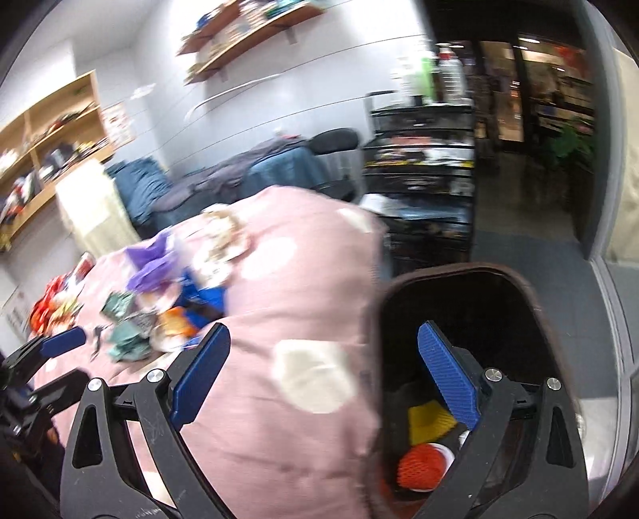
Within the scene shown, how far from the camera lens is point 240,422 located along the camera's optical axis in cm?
13.2

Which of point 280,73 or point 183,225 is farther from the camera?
point 280,73

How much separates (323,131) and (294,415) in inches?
56.78

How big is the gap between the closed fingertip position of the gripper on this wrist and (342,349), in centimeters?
7.8

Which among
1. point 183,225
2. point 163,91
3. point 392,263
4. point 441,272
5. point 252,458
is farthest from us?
point 163,91

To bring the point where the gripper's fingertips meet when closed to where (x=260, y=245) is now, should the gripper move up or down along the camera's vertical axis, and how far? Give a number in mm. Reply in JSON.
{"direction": "up", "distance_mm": 53}

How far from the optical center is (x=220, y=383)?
0.159m

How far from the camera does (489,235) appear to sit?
131.4cm

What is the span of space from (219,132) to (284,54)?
92.5cm

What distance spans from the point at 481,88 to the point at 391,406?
3.208 meters

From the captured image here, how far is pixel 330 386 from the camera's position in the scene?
6.42 inches

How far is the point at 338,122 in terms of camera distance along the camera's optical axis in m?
1.233

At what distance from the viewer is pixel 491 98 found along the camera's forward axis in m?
1.911

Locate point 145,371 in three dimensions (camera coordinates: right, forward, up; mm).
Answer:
(-198, 197, -126)

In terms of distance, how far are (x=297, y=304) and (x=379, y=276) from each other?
0.536ft

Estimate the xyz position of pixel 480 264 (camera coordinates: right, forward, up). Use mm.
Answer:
(202, 272, -8)

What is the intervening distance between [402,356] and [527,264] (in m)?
1.174

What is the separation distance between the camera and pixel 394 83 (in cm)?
74.3

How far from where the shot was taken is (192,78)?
125.0 centimetres

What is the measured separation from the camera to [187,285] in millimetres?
223

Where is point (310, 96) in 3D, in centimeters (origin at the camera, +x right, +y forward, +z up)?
(-7.8, 120.2, 93.5)

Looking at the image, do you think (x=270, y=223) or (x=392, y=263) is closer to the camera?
(x=270, y=223)

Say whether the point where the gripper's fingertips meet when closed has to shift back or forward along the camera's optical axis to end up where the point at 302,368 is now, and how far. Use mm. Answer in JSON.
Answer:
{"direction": "forward", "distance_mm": 38}

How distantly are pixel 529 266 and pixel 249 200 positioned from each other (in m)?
1.372

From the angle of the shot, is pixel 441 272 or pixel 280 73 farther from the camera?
pixel 280 73

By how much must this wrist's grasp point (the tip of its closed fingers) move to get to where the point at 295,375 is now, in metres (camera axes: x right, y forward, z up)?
(-0.022, 0.033, -0.048)

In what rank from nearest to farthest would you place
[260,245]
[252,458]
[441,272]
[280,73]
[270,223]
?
1. [252,458]
2. [441,272]
3. [260,245]
4. [270,223]
5. [280,73]
